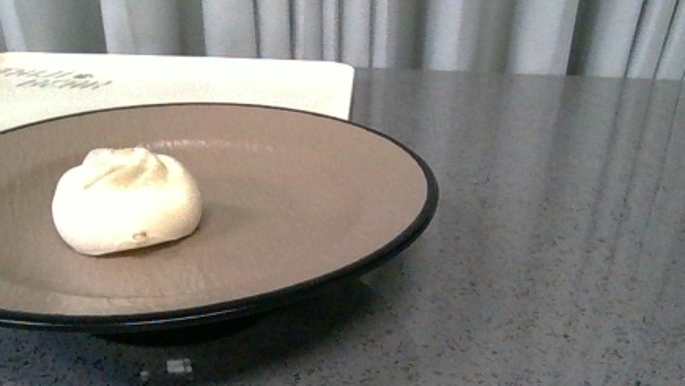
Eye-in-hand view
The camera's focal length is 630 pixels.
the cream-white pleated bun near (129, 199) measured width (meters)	0.058
